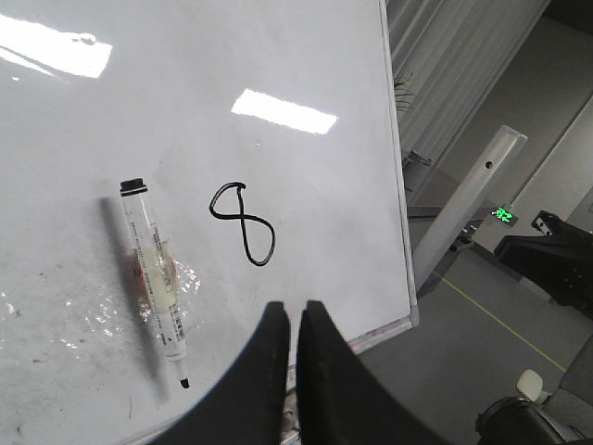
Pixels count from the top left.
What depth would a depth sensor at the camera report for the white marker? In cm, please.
The camera is 28.8 cm from the white marker.
